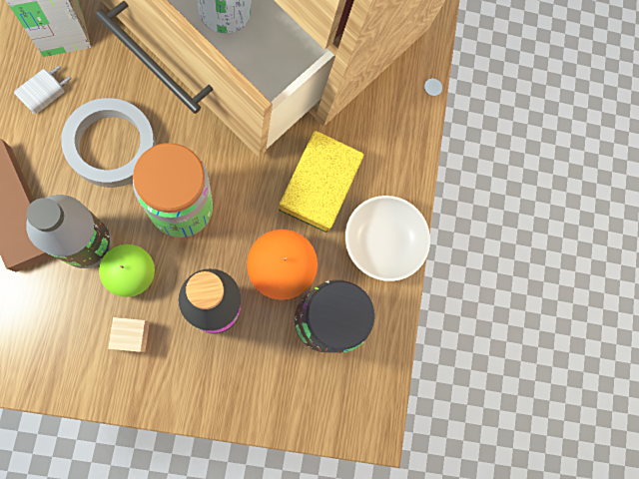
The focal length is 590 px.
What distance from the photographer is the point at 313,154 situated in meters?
0.730

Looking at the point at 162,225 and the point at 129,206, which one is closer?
the point at 162,225

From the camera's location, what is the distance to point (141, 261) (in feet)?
2.163

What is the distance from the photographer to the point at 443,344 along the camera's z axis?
4.994 ft

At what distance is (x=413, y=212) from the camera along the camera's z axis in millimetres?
741

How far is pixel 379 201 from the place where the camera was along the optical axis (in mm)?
739

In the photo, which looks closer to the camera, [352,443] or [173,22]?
[173,22]

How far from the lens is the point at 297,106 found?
2.266 feet

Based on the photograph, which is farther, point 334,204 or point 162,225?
point 334,204

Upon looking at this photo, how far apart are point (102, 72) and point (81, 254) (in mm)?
257

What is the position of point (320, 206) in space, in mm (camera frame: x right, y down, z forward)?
(2, -41, 719)

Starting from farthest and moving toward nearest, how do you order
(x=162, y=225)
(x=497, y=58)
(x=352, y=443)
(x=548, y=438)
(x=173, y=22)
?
(x=497, y=58), (x=548, y=438), (x=352, y=443), (x=162, y=225), (x=173, y=22)

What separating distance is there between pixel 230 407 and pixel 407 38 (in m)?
0.507

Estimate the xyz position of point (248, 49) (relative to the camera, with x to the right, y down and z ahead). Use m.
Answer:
(-0.091, -0.244, 0.756)

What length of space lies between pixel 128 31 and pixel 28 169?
21.6cm

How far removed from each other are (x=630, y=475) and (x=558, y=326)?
41.6 centimetres

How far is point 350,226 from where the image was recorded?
0.732 meters

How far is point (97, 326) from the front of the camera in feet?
2.257

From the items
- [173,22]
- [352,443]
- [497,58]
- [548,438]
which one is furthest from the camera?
[497,58]

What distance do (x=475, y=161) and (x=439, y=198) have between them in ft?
0.501

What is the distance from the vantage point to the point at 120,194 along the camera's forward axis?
2.360ft

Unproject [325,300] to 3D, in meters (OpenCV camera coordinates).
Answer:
(0.007, 0.064, 0.614)

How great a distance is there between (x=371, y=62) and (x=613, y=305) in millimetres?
1238
